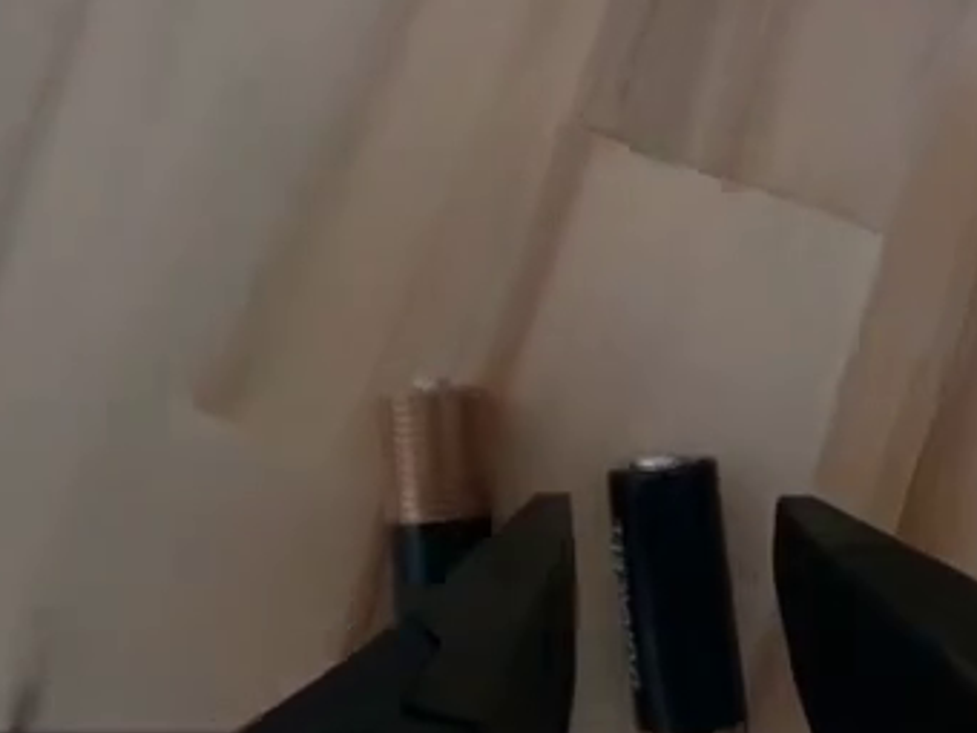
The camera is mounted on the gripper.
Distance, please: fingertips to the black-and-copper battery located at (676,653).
I'd put it at 0.015 m.
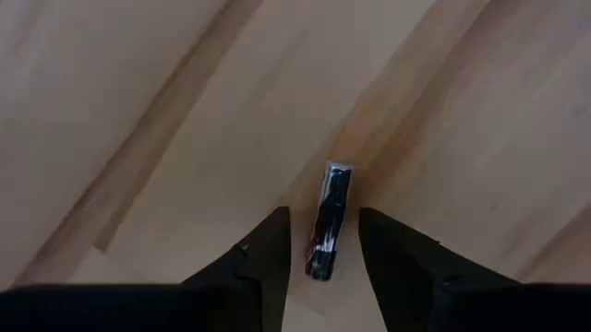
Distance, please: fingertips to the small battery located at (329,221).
I'd put it at 0.002 m.
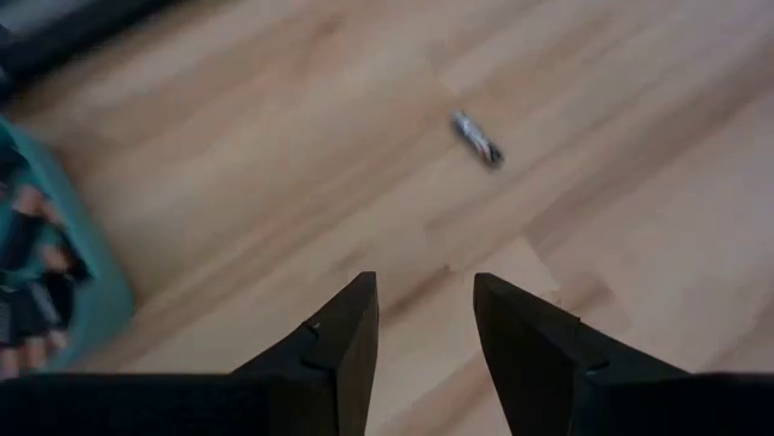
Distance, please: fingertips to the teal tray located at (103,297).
I'd put it at 0.179 m.
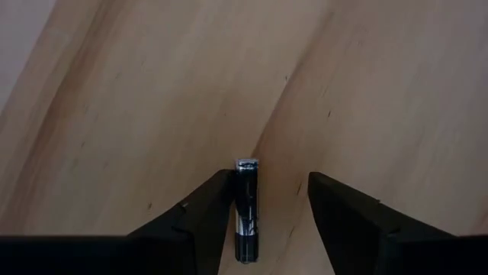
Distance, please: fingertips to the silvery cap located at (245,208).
I'd put it at 0.018 m.
